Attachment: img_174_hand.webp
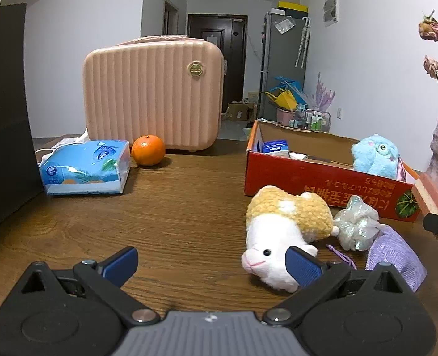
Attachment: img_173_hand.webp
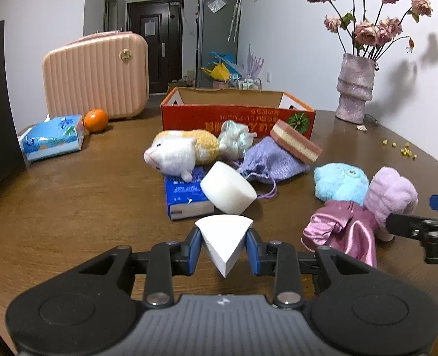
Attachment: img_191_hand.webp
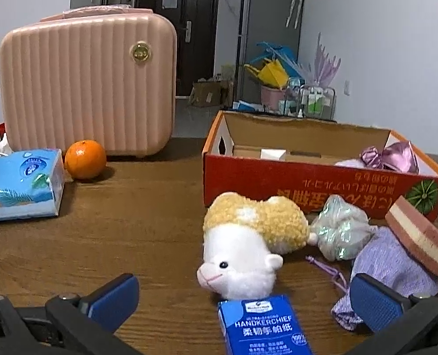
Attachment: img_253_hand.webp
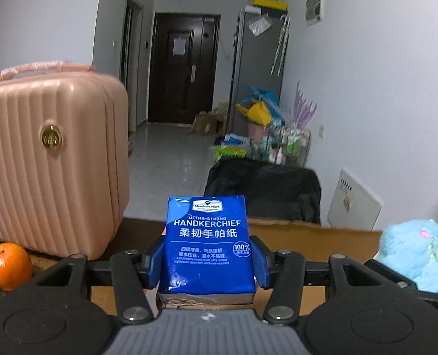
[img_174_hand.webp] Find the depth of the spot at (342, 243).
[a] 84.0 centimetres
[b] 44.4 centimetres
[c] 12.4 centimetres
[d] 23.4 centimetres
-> d
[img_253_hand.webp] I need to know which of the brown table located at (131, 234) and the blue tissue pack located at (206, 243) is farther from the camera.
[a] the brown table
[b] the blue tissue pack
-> a
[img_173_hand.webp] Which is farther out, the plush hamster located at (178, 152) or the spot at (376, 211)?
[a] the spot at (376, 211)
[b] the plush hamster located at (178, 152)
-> b
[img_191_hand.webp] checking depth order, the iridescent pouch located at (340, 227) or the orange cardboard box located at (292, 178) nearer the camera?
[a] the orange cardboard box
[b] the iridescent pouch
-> b
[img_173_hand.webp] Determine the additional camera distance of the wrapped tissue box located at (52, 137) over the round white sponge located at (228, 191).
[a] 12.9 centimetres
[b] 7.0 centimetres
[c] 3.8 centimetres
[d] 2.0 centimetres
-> a
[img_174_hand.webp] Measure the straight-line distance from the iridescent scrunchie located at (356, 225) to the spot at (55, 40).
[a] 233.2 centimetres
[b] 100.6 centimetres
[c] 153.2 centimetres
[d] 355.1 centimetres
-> d
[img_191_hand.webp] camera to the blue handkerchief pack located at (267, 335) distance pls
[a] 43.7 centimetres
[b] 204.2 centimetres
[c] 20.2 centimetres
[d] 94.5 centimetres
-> c
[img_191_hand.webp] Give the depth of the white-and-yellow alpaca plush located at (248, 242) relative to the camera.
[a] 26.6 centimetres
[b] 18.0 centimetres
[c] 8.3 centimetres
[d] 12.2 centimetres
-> a
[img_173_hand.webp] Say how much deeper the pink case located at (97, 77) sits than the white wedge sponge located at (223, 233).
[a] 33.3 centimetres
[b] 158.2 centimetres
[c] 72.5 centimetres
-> a
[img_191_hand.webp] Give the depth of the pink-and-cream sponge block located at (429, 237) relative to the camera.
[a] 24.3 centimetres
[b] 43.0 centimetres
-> a
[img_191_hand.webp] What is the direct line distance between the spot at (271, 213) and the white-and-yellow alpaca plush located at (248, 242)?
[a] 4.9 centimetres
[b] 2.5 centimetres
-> a
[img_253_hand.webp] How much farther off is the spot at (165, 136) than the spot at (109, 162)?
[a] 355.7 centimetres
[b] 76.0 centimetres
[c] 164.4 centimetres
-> a
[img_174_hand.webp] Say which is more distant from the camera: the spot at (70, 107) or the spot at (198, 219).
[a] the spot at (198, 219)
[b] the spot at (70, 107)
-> b
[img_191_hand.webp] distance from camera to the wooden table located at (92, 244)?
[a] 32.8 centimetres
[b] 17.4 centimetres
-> a
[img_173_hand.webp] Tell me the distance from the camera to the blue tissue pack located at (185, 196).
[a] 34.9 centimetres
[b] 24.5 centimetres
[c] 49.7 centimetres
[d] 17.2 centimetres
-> b
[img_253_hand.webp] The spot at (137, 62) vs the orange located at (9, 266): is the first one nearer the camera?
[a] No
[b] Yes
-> a
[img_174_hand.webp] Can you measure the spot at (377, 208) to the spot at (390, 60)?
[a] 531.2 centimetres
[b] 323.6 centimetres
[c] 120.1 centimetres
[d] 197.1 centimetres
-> c
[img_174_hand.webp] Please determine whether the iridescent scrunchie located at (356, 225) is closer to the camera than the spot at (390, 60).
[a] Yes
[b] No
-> a
